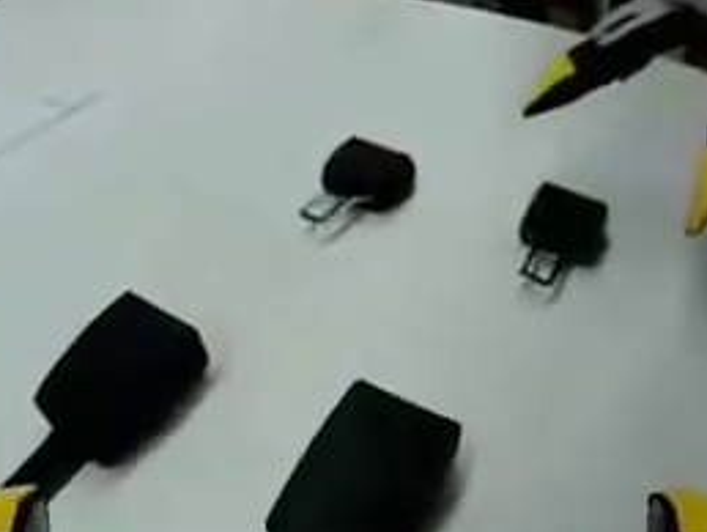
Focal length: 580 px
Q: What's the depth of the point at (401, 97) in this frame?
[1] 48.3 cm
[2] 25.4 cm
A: 1
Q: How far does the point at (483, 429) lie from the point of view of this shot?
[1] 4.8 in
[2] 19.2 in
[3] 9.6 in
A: 3
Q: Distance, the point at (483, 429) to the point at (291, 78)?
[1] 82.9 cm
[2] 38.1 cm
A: 2
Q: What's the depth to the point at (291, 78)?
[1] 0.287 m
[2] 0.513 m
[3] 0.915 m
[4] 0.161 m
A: 2
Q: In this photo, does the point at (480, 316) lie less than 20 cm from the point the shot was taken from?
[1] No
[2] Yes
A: 1
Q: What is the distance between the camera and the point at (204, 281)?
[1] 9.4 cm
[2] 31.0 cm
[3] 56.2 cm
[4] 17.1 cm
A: 2
